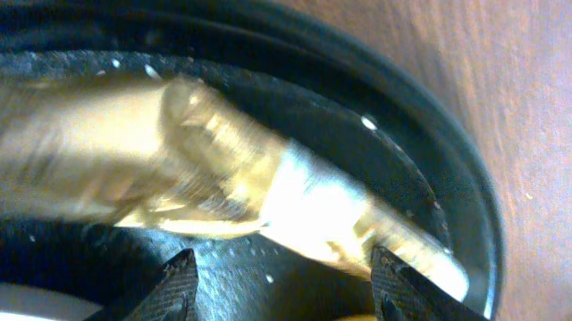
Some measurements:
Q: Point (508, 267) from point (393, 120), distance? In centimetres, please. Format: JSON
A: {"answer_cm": 17.8}
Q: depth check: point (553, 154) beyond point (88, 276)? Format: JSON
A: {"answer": true}
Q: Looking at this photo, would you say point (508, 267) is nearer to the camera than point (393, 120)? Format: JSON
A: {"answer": false}
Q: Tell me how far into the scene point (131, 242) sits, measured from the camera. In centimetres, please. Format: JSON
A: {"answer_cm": 9.8}
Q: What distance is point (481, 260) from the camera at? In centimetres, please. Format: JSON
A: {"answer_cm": 15.6}
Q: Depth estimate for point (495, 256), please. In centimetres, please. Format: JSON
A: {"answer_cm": 15.3}
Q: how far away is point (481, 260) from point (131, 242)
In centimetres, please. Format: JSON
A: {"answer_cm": 17.1}
